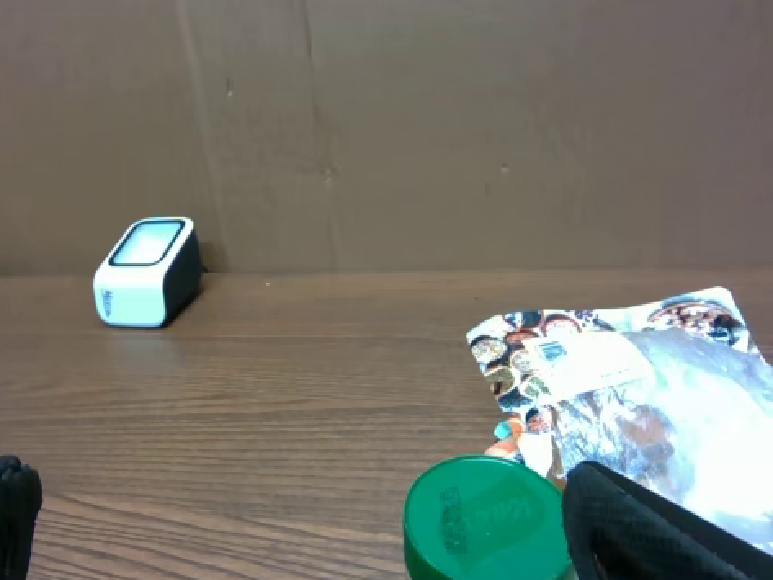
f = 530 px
[request] After a 160 millimetres push forward along its pointing axis, is the end effector still shy of the green cap?
[a] Yes [b] No
[reply] b
[request] In the wrist view, how should the gripper be shifted to sit in line with the green cap?
[a] right 65 millimetres, up 96 millimetres [b] left 65 millimetres, down 96 millimetres [c] left 65 millimetres, up 96 millimetres [d] right 65 millimetres, down 96 millimetres
[reply] d
